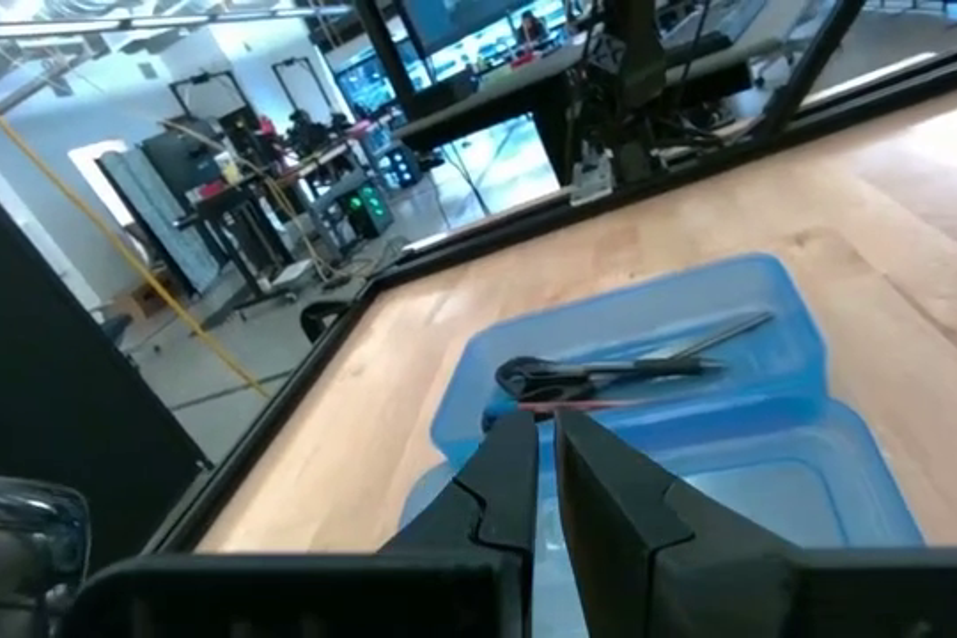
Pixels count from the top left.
(1) Which direction in the picture, right or left, would the scissors located at column 622, row 369 travel if it were pushed directly toward the gripper? Return JSON.
Solution: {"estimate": "left"}
(2) In the unaltered camera image, is the scissors located at column 622, row 369 to the right or left of the gripper? Return JSON.
Solution: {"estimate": "right"}
(3) To blur out the part of the case located at column 762, row 337 for privacy, which half of the image can stay sharp, right or left? Return JSON.
Solution: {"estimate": "left"}
